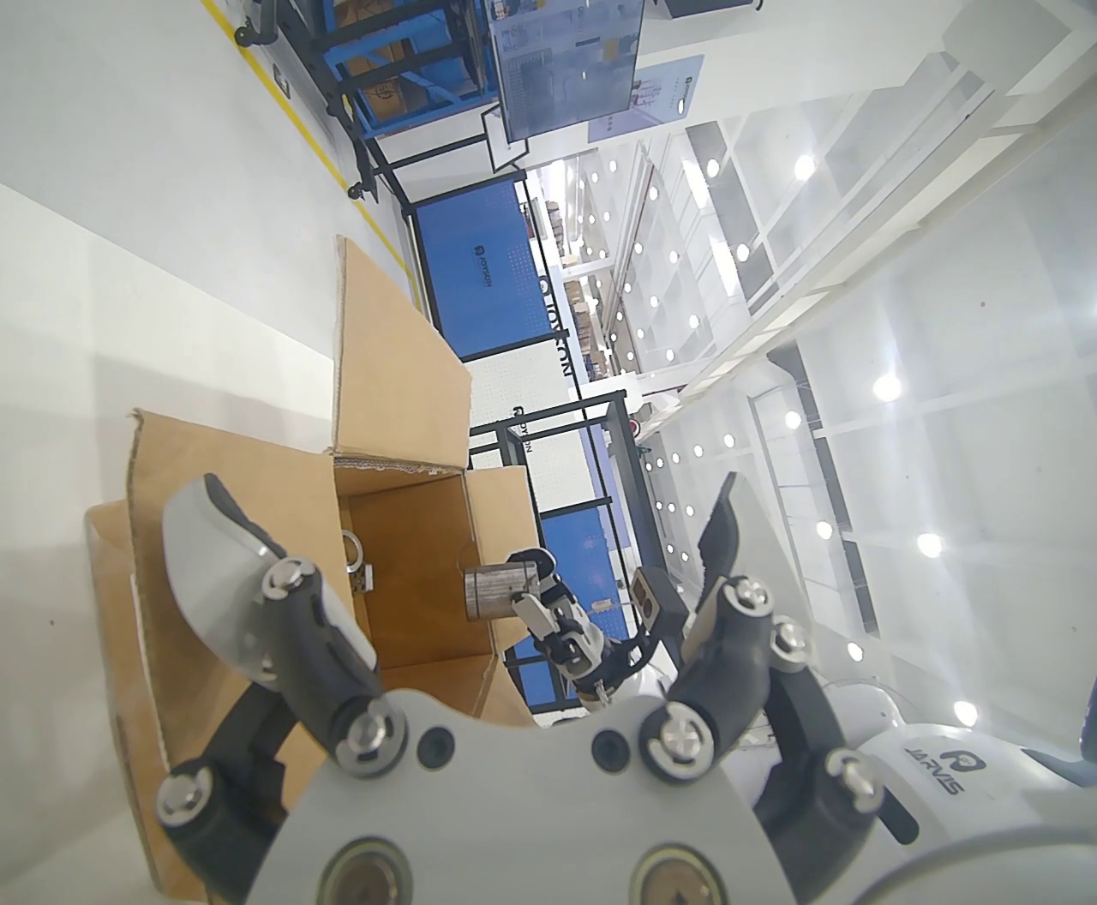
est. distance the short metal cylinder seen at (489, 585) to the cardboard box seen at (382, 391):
20.8 cm
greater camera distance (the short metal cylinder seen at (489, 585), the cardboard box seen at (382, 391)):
the short metal cylinder
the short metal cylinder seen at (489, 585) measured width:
6.5 cm
